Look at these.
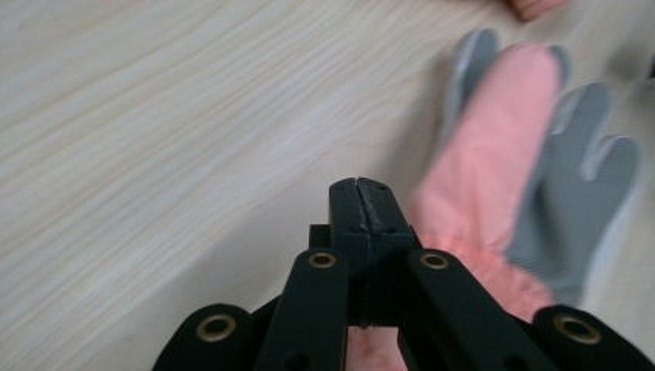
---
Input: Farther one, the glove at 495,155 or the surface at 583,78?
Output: The surface at 583,78
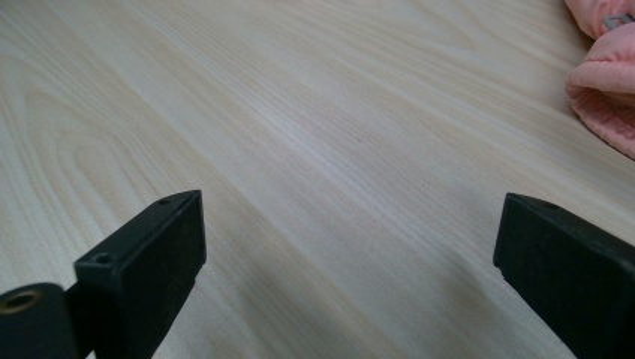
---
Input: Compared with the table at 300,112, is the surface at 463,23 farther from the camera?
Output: Yes
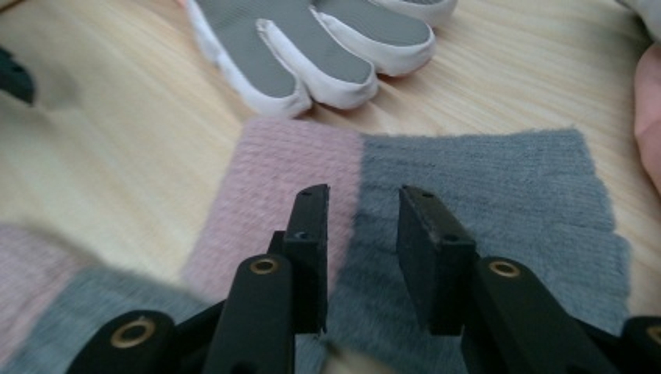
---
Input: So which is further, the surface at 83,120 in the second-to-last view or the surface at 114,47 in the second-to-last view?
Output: The surface at 114,47 in the second-to-last view
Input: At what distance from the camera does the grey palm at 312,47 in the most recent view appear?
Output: 15 centimeters
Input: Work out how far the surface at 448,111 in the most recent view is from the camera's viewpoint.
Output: 17 centimeters
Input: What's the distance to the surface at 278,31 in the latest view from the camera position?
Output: 16 centimeters
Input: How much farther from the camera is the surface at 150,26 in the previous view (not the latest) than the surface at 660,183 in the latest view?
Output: 5 centimeters
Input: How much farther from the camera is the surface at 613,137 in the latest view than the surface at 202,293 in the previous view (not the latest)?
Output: 4 centimeters
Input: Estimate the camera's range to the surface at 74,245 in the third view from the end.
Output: 14 centimeters
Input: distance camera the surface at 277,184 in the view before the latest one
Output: 13 centimeters
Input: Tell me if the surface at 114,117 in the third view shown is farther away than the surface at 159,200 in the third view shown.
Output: Yes
